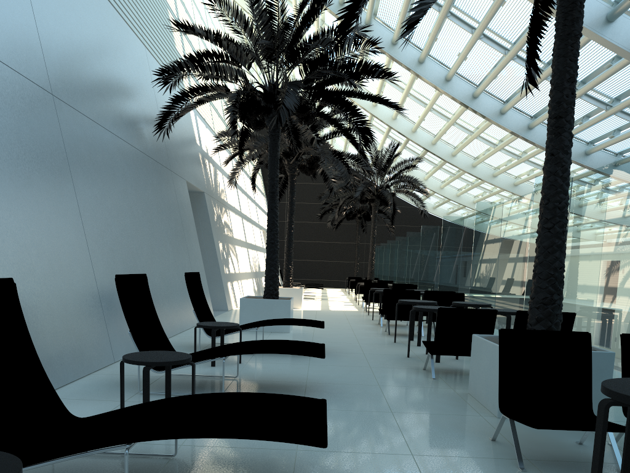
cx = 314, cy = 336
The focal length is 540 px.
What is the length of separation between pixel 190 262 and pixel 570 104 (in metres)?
8.34

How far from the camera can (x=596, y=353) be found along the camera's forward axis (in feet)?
15.7

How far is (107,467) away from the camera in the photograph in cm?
337

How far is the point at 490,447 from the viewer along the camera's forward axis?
13.2ft

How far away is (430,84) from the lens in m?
16.2

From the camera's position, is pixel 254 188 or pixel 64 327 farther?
pixel 254 188

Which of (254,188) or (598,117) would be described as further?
(254,188)

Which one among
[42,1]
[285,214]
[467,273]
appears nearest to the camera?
[42,1]

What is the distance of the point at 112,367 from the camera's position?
6501 millimetres

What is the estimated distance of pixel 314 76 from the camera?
9.90m

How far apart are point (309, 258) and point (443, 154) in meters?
14.5

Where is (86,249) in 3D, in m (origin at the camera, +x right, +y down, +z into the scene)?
(-2.79, -1.06, 6.54)

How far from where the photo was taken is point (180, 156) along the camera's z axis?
1248 cm

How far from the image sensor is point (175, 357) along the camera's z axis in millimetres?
4419

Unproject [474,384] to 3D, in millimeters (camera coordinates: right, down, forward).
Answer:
(1670, 497, 5611)

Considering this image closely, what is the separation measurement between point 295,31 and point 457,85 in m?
7.87

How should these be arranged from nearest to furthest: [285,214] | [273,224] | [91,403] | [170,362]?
[170,362], [91,403], [273,224], [285,214]

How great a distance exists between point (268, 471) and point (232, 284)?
13387 mm

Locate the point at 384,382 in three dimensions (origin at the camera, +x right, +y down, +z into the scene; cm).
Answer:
(81, 54, 621)

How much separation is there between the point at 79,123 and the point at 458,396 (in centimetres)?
588

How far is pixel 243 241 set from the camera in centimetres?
2056

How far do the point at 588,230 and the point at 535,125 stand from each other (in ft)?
34.8
